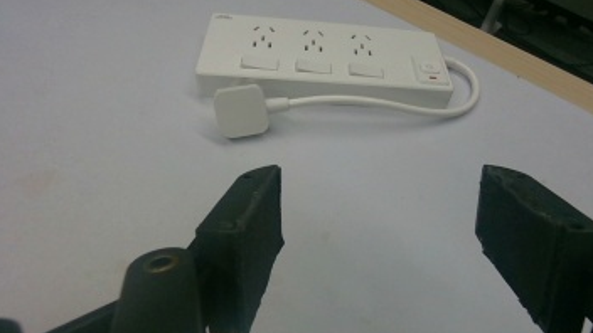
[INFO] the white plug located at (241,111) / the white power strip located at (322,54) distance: 10cm
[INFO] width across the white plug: 4cm
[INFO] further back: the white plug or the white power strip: the white power strip
